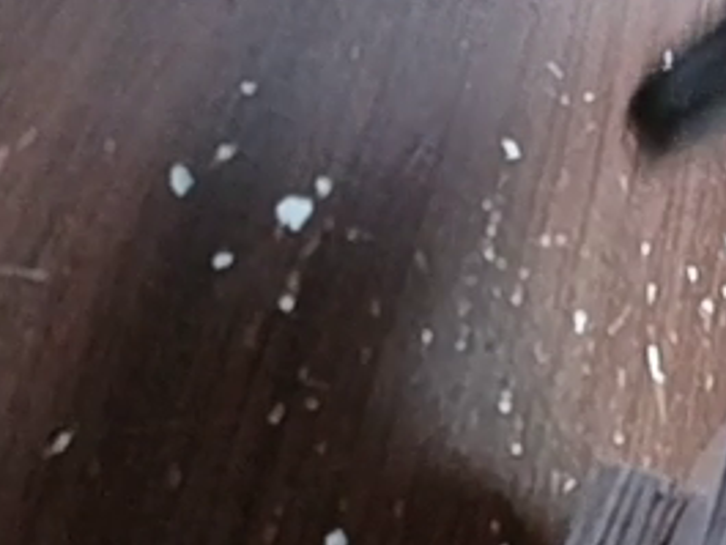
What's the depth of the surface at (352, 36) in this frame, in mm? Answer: 125mm.
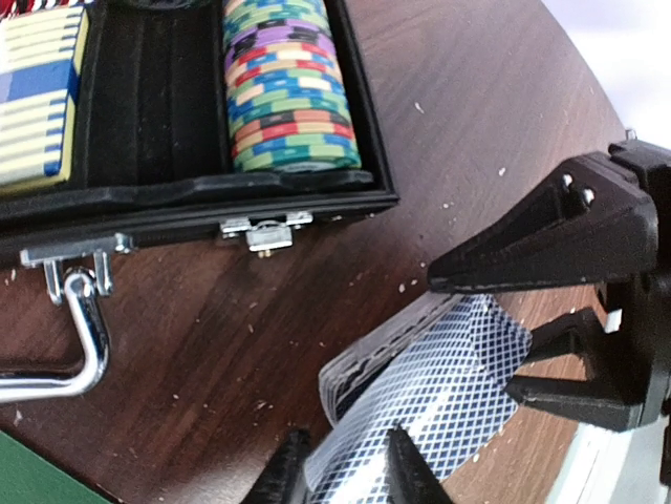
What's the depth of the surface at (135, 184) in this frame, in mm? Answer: 101mm.
